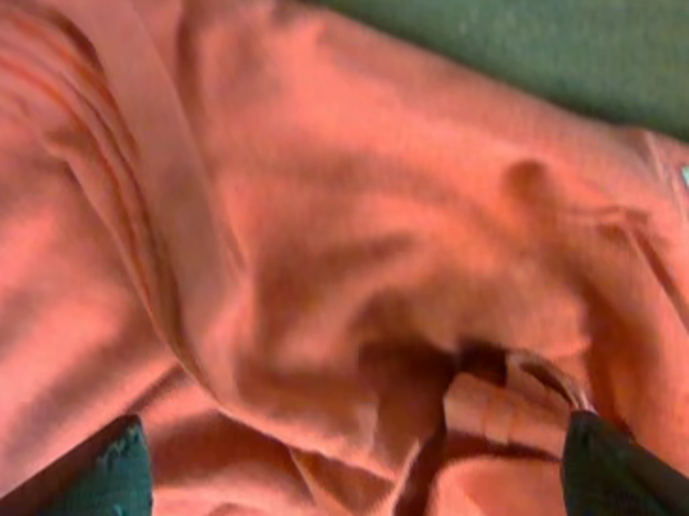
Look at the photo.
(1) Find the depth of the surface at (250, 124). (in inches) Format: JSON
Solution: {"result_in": 4.6}
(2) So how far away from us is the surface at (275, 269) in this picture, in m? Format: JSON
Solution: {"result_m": 0.126}
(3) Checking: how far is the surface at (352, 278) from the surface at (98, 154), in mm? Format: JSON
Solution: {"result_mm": 56}
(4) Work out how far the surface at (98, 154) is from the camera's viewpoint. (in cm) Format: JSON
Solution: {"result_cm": 11.0}
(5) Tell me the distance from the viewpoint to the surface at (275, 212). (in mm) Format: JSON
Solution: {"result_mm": 125}
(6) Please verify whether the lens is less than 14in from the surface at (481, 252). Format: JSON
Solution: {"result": true}
